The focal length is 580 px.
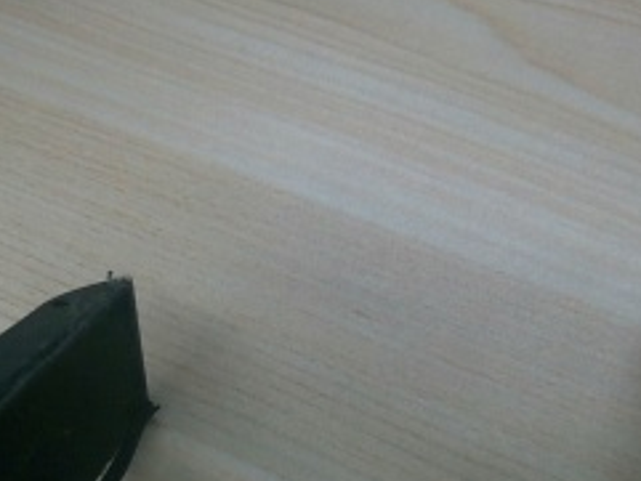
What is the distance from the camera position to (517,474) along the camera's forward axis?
0.09 metres

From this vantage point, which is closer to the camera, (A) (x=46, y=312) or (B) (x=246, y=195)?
(A) (x=46, y=312)

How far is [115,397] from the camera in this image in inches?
3.00

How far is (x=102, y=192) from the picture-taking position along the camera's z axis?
12.2 cm

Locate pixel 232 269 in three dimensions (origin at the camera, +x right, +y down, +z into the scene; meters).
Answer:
(-0.016, 0.006, 0.111)

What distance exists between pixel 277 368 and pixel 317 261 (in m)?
0.02

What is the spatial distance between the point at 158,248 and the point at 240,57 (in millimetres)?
51

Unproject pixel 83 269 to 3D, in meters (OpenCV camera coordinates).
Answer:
(-0.045, 0.006, 0.114)

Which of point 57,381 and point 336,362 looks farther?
point 336,362

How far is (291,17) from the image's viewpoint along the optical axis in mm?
143

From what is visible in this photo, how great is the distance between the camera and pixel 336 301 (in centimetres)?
10.6

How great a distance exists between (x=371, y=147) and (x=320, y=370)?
4.9cm

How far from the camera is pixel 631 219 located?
4.28 inches

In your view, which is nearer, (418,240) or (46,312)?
(46,312)

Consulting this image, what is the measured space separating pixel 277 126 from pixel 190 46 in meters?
0.03

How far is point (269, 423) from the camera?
0.10m

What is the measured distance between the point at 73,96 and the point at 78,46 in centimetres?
1.6

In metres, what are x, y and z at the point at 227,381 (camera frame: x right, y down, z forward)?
(-0.016, 0.024, 0.100)

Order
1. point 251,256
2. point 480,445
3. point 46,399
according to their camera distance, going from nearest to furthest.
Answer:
point 46,399 < point 480,445 < point 251,256

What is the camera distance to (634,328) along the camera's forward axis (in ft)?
0.32

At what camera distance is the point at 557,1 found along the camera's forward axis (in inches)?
5.47

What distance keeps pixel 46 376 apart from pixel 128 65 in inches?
3.74

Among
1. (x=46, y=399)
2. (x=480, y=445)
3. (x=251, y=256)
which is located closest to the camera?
(x=46, y=399)
